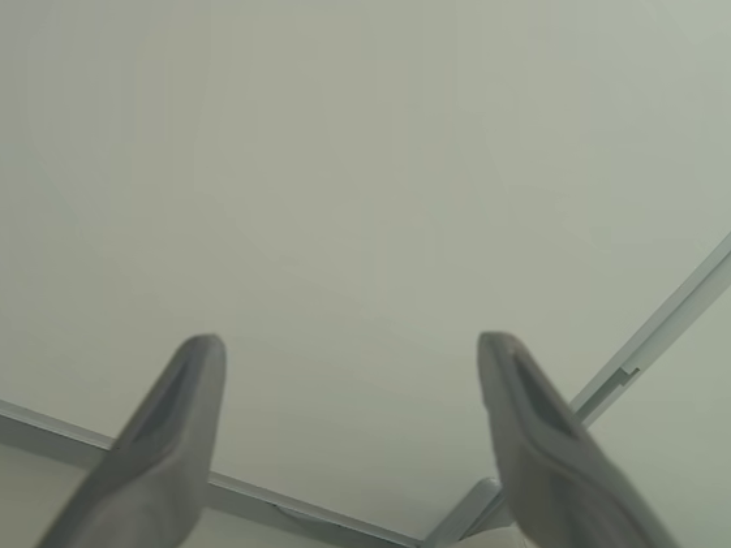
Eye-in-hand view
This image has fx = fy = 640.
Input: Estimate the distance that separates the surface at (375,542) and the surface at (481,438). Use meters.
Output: 0.293 m.
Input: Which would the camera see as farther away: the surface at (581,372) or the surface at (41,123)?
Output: The surface at (581,372).
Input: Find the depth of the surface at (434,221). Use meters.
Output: 0.757 m.
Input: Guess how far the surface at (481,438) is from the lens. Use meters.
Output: 0.951 m.
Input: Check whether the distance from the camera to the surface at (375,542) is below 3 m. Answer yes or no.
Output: Yes.
